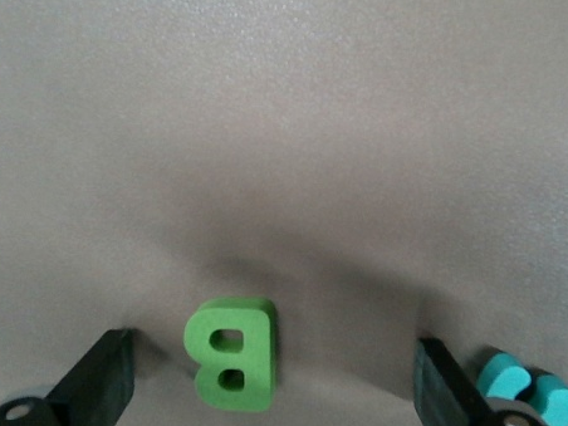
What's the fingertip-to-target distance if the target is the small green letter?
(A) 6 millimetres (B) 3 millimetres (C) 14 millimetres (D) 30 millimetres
(D)
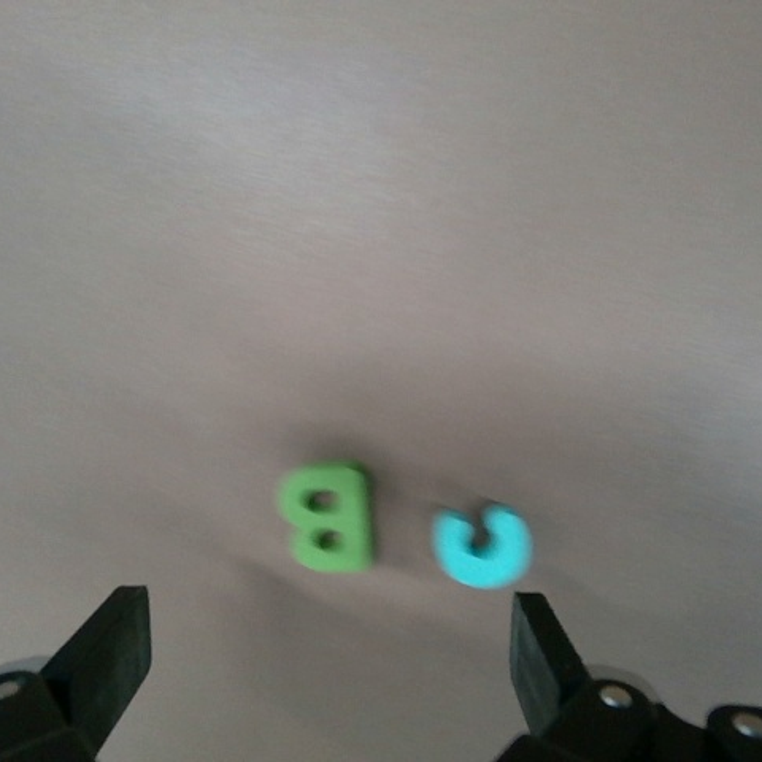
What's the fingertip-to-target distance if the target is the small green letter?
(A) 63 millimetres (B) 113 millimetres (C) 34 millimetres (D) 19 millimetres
(C)
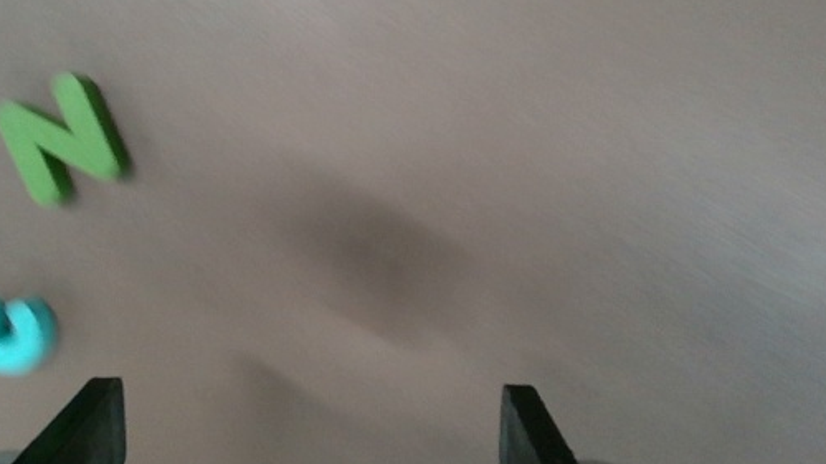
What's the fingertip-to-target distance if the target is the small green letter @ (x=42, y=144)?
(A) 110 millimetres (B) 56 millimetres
(A)
